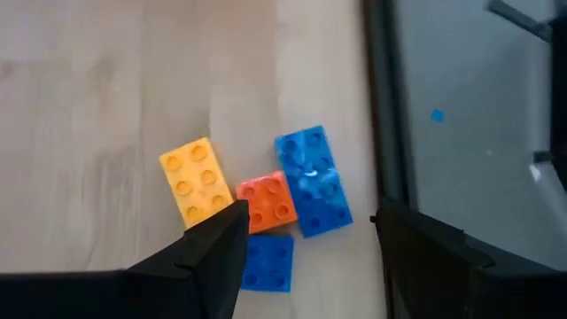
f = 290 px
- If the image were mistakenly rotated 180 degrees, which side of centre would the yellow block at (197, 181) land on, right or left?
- right
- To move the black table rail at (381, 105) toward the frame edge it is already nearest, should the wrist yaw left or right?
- left
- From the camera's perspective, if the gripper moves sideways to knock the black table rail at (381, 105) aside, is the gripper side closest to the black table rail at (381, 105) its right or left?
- right
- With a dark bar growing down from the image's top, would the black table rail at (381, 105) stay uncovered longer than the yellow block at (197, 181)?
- no
